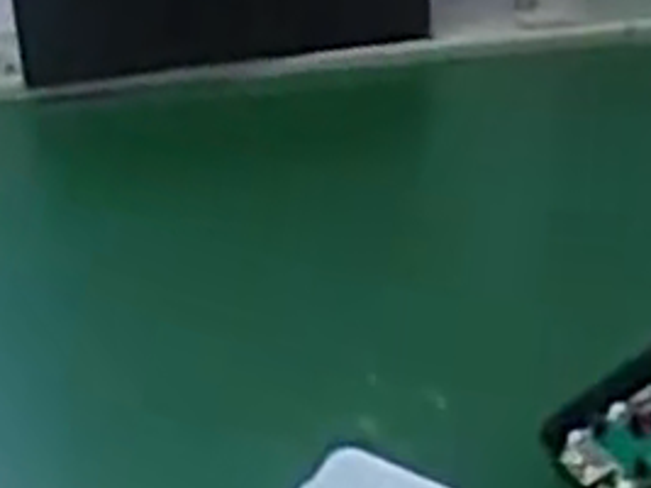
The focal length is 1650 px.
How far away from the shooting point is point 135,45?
73.1cm

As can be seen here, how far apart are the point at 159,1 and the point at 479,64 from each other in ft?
0.473

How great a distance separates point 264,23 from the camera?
728 mm

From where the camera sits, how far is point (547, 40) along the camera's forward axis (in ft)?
2.436

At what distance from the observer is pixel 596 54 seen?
743 millimetres

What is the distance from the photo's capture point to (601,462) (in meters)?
0.487

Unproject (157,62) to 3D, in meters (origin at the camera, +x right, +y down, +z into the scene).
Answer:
(-0.075, -0.081, 0.733)

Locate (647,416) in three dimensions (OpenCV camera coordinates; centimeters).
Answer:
(9.5, 5.1, 50.1)

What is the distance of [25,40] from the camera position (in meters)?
0.718

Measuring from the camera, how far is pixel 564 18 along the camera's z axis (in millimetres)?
759

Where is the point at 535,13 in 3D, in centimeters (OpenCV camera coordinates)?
(9.6, -10.6, 76.4)

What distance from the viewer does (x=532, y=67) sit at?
0.740 m

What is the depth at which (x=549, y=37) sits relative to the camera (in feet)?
2.444
